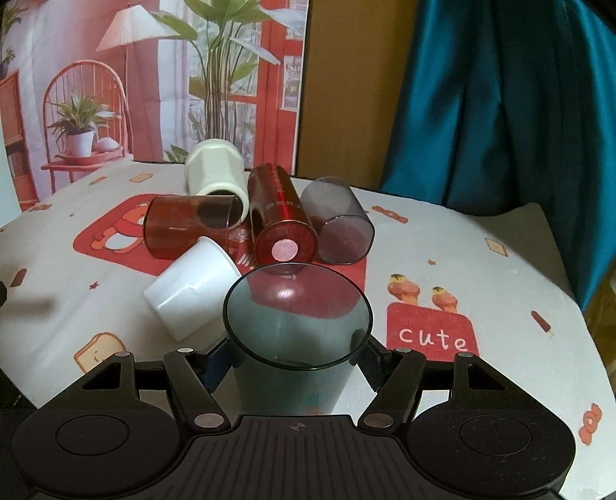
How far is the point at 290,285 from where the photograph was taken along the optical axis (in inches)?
5.77

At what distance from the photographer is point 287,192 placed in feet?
1.02

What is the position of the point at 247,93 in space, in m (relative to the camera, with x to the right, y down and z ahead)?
(-0.126, -0.434, 0.612)

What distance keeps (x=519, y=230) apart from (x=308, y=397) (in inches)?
19.73

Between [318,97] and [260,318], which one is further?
[318,97]

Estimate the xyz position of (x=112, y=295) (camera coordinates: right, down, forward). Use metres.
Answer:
(-0.181, 0.027, 0.238)

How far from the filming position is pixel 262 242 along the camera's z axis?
262mm

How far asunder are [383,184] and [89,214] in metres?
0.51

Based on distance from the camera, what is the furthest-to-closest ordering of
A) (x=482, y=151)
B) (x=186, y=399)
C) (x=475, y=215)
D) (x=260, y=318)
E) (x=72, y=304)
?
(x=475, y=215) > (x=482, y=151) > (x=72, y=304) > (x=260, y=318) > (x=186, y=399)

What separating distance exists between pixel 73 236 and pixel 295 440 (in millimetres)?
414

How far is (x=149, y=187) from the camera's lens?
1.448 feet

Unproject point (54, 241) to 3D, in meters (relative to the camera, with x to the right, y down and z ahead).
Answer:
(-0.344, -0.038, 0.296)

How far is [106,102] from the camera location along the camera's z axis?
59.8 cm

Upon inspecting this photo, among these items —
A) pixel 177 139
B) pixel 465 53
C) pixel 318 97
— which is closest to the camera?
pixel 465 53

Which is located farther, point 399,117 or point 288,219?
point 399,117

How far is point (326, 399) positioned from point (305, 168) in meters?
0.66

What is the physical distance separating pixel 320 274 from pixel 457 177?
0.43m

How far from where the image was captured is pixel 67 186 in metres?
0.46

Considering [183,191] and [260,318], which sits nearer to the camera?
[260,318]

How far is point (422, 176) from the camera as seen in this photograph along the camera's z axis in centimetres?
46.8

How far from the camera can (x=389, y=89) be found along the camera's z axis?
0.43 metres

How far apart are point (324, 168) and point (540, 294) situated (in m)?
0.52

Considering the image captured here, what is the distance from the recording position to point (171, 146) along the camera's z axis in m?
0.70
